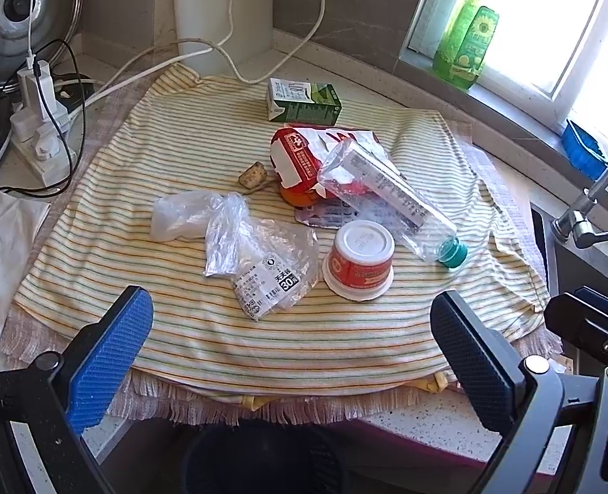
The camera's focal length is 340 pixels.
How far is the green carton near column 304, row 101 from where the picture was taken (inches)? Leave out the unit.
18.0

Which sits in front relative to the camera, point column 192, row 106 or the red snack wrapper near column 304, row 157?
red snack wrapper near column 304, row 157

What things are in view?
Striped cloth, green carton, red and white wrapper, clear plastic bottle, plastic bags, red and white tub, cables, power strip, green bottle, blue basket, faucet, sink, gripper

how far away is the striped cloth near column 189, row 157 from the camera in this shot
Answer in inches. Leave out the unit.
15.3

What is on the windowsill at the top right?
A green bottle

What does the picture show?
A robot gripper with two blue-padded fingers is over a kitchen counter, where empty packaging and other items lie on a striped cloth near a sink and window.

Estimate the camera's range to point column 60, row 125. Answer in inches. Leave out the unit.
12.0

